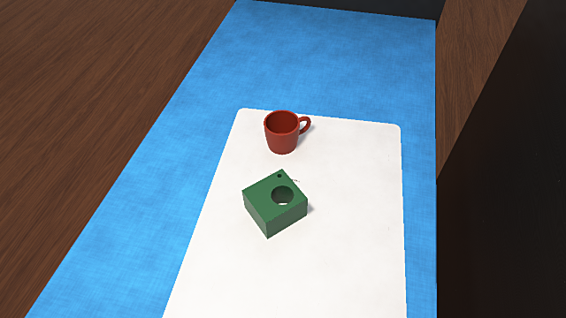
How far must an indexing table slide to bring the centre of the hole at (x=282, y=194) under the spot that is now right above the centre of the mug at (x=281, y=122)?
171 mm
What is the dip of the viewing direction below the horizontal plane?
51 degrees
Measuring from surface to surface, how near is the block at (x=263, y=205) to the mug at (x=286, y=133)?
75 mm
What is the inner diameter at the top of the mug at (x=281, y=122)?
65 mm
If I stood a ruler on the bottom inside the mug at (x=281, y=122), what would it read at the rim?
60 mm
